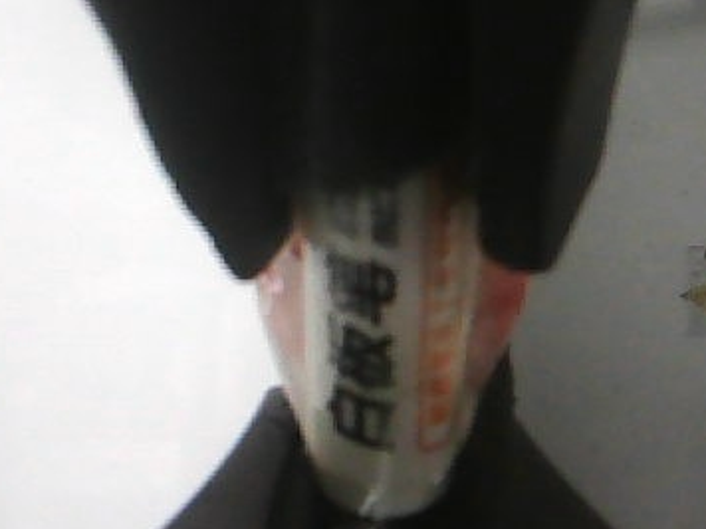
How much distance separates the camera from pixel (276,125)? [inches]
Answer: 2.9 in.
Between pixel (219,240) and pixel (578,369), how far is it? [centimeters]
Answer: 103.7 cm.
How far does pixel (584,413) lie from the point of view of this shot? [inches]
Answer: 41.9 in.
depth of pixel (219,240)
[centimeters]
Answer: 7.8 cm.
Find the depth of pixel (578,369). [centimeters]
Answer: 107.5 cm.
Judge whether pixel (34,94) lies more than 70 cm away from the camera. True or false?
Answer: False.
